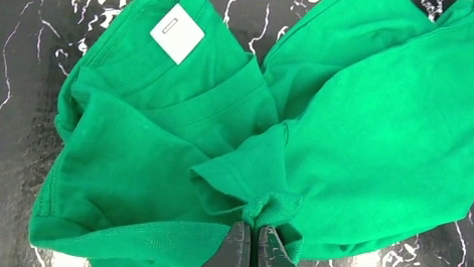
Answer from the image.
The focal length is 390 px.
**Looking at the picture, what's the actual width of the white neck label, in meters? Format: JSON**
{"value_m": 0.03}

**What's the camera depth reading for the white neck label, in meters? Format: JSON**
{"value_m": 0.30}

